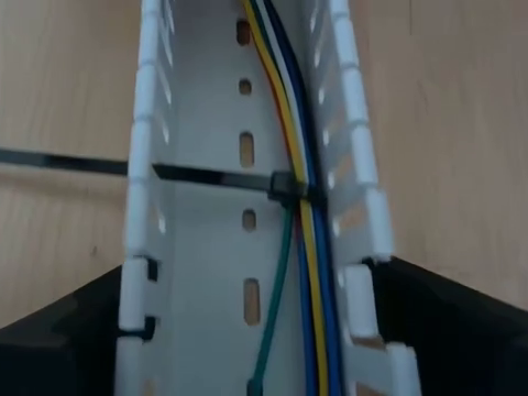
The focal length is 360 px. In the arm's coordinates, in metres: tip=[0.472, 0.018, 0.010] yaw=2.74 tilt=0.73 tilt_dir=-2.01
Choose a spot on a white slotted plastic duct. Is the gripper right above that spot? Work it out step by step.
White slotted plastic duct: at (194, 114)
Spot straight below the gripper: (264, 266)
Offset right in the image ≈ -0.025 m
Offset up in the image ≈ 0.053 m
Image right, in the arm's axes = (cos(yaw), sin(yaw)) = (cos(2.74), sin(2.74)) = (-0.920, 0.391)
Image up, in the arm's axes = (-sin(yaw), cos(yaw)) = (-0.391, -0.920)
Move = offset right × image right + offset up × image up = -0.025 × (-0.920, 0.391) + 0.053 × (-0.391, -0.920) = (0.002, -0.059) m
Goal = tip + move = (0.472, 0.018) + (0.002, -0.059) = (0.474, -0.041) m
Distance to move = √(0.002² + (-0.059)²) = 0.059 m
Lined up (within 0.02 m)? 0.059 ≥ 0.02, so no
